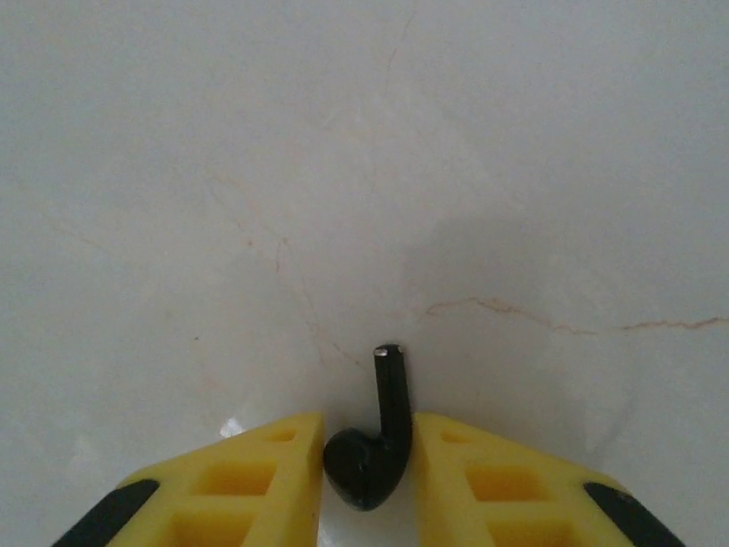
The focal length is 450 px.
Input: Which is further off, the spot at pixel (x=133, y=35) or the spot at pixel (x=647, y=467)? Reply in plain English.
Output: I'd go with the spot at pixel (x=133, y=35).
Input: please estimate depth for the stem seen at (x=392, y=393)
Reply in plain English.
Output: It's 90 millimeters away.
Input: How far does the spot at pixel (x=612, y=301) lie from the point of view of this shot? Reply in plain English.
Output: Roughly 85 millimeters from the viewpoint.
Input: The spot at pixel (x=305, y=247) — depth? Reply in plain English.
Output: 98 millimeters.
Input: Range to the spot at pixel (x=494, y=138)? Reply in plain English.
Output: Its depth is about 89 millimeters.
